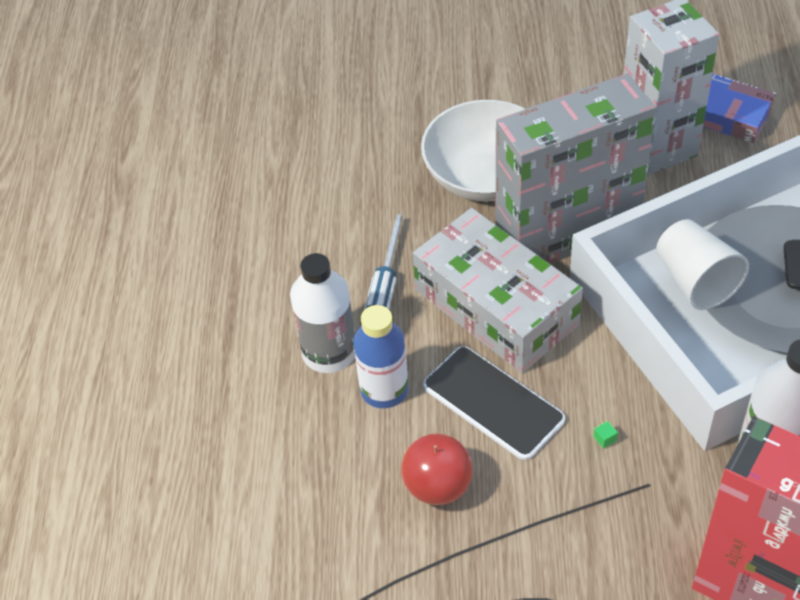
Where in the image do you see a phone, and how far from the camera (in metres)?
(494, 402), 1.366 metres

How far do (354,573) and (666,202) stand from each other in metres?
0.531

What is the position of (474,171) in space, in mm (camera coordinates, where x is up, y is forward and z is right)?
(155, 1578, 90)

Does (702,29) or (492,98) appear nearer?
(702,29)

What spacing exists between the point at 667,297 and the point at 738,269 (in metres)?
0.086

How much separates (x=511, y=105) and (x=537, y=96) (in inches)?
3.63

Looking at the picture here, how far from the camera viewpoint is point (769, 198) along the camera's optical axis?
1527 millimetres

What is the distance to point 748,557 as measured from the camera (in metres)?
1.138

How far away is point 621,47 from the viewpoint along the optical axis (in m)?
1.706

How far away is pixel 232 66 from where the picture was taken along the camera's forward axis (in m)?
1.725

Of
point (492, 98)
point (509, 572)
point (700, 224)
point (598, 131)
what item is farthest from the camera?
point (492, 98)

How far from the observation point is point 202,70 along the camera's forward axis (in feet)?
5.652

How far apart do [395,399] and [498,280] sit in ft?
0.551

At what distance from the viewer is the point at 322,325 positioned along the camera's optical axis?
1344 millimetres

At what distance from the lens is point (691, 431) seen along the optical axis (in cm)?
133.6

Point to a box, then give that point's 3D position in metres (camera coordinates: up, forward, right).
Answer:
(737, 108), at (0.233, 1.586, 0.410)

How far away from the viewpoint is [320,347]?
54.12 inches

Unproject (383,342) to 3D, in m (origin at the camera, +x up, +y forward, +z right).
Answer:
(-0.042, 1.303, -0.016)

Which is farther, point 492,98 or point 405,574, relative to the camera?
point 492,98
